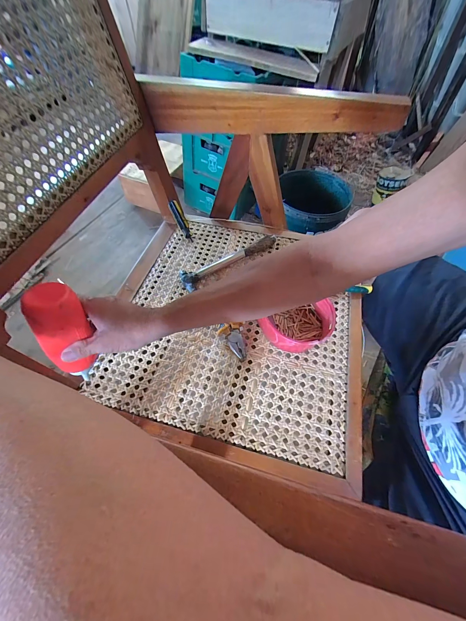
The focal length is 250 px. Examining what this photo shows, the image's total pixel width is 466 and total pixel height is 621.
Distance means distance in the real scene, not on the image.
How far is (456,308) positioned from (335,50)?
980 millimetres

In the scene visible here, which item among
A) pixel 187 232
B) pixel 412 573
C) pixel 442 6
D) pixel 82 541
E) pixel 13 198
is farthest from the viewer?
pixel 442 6

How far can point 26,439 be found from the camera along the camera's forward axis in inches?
3.51

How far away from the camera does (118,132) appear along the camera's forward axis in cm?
42.3

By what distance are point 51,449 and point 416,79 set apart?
2.752 meters

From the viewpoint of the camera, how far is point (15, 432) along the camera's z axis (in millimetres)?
91

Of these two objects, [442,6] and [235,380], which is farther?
[442,6]

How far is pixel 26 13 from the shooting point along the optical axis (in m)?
0.282

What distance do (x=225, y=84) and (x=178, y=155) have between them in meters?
1.079

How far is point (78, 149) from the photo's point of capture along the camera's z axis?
0.359 metres

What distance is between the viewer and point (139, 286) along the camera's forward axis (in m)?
0.525

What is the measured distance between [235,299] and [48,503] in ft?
0.912

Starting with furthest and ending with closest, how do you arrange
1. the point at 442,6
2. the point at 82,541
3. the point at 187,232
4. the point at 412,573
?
the point at 442,6, the point at 187,232, the point at 412,573, the point at 82,541

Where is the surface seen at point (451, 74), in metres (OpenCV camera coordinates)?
(1.371, -1.478, 1.592)

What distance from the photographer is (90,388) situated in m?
0.408

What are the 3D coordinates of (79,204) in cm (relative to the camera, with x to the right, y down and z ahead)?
(-22.3, -15.4, 37.0)

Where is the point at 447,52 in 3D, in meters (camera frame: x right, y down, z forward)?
(1.339, -1.613, 1.586)

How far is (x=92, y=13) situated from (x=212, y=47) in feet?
2.808

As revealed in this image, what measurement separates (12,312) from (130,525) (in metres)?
1.244

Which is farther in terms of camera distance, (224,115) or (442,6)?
(442,6)

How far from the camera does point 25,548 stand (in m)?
0.070

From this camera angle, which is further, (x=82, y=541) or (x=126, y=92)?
(x=126, y=92)

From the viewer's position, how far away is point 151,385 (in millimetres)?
413
